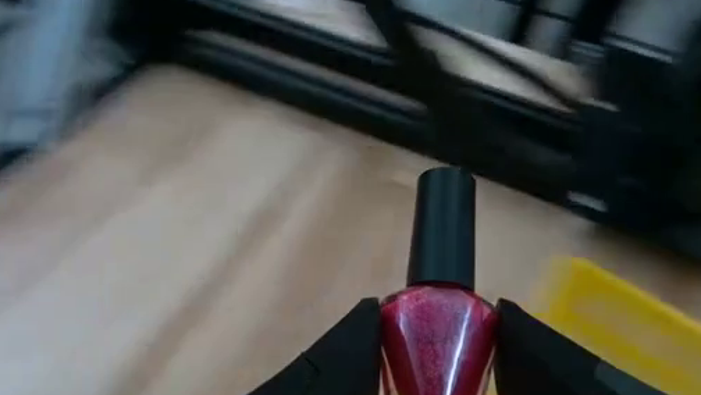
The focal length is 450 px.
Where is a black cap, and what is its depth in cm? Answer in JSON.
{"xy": [445, 228], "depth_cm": 10.6}
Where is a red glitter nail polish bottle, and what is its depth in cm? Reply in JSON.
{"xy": [434, 344], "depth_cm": 9.0}
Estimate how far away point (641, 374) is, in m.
0.207
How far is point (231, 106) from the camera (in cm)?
31.1
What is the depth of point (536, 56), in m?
0.403
